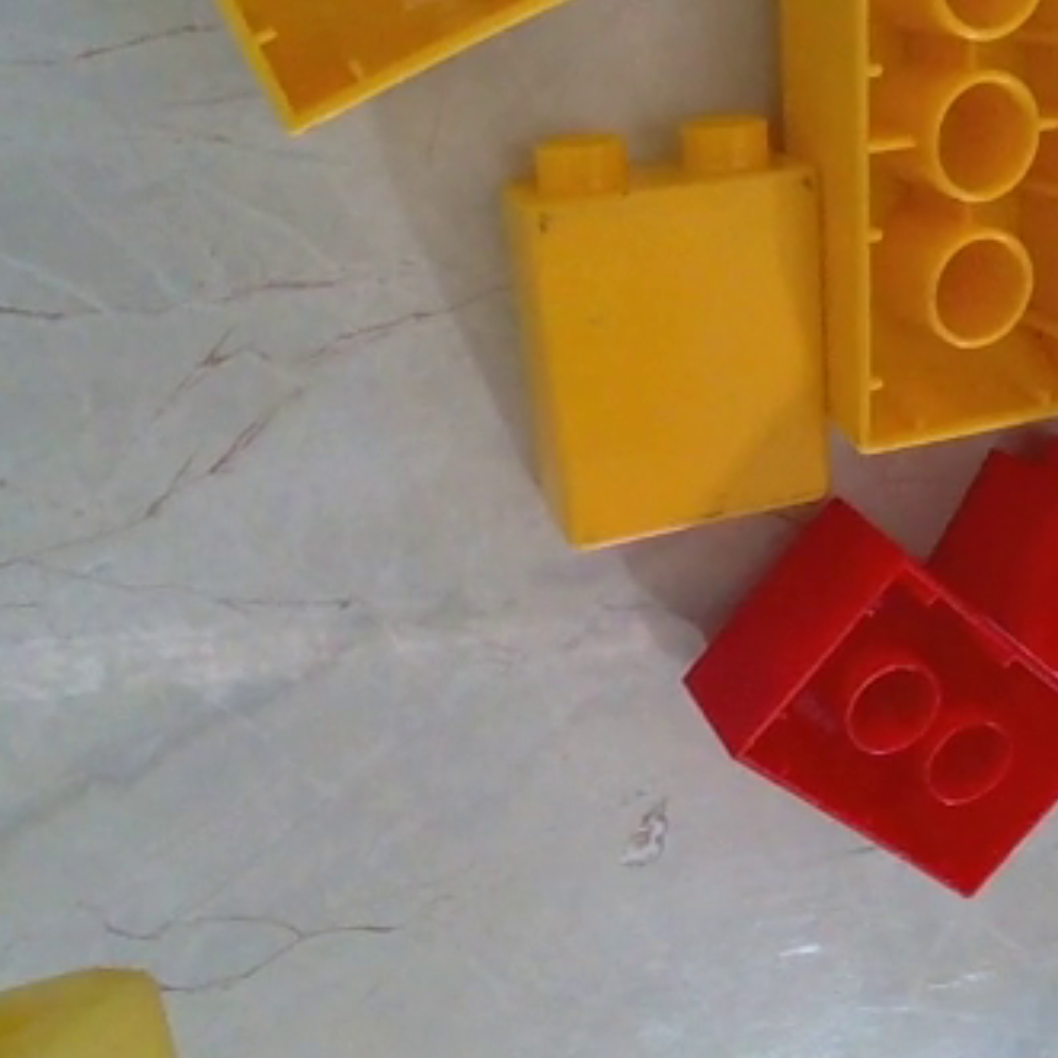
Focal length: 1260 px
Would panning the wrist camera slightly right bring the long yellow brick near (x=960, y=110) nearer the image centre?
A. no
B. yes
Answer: B.
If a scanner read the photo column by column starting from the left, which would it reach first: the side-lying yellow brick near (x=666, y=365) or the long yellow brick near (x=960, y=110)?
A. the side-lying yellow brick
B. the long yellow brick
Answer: A.
